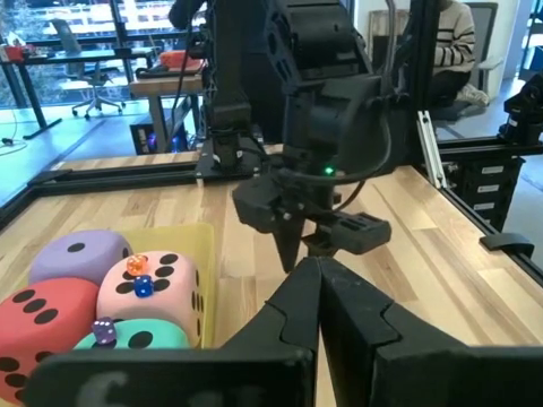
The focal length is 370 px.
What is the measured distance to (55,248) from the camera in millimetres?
388

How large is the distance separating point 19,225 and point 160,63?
6.025 feet

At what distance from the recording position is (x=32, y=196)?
2.266ft

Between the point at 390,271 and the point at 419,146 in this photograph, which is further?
the point at 419,146

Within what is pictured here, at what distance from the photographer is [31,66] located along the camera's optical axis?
383.0cm

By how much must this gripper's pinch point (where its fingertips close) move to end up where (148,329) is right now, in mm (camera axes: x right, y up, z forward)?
(-107, -74, 168)

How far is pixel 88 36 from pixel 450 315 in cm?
452.0

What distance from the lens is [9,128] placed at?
13.638 feet

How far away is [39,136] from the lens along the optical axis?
3996 millimetres

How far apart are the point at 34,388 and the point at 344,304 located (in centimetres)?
5.4

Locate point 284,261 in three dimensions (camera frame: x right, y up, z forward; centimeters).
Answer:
(1.6, -6.8, 43.0)

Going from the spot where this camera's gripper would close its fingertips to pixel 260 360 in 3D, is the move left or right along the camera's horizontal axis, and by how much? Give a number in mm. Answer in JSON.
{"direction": "left", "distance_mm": 16}

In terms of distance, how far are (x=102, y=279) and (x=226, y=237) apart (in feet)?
0.668

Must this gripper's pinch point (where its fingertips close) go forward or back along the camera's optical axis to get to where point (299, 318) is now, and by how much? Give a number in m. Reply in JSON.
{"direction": "back", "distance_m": 0.041}

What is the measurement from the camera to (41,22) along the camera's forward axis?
3.850 meters

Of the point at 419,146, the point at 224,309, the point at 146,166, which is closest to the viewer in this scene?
the point at 224,309

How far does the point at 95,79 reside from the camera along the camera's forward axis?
14.033 feet

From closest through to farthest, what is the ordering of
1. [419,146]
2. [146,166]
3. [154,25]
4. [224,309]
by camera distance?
[224,309], [419,146], [146,166], [154,25]

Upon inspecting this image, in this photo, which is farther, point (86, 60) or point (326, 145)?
point (86, 60)

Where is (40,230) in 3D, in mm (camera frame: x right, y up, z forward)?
(-366, -42, 592)

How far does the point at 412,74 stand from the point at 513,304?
42.9 cm

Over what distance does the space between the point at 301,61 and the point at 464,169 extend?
54.7cm

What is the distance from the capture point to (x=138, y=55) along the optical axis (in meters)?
3.887

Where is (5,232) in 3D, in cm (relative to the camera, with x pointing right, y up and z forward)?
(-42.1, -4.6, 59.2)

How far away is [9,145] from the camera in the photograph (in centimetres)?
372.6

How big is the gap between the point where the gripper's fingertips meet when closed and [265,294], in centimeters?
32.5
